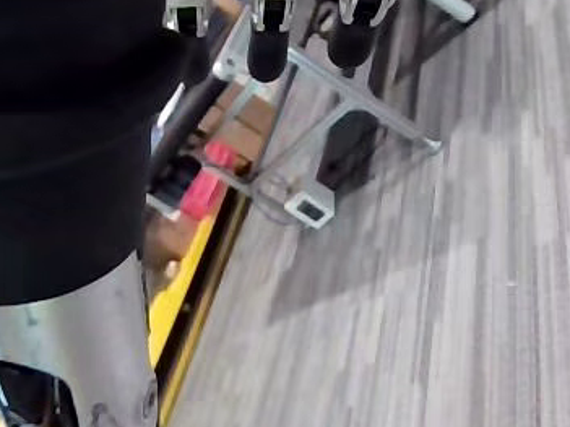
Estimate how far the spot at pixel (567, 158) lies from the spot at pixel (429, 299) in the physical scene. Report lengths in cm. 38 cm
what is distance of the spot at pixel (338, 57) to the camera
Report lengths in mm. 172 mm
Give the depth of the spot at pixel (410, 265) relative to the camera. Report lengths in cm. 128 cm
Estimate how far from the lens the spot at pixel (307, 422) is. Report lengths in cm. 129 cm
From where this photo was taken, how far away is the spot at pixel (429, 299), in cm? 116 cm
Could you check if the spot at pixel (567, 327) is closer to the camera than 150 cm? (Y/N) Y
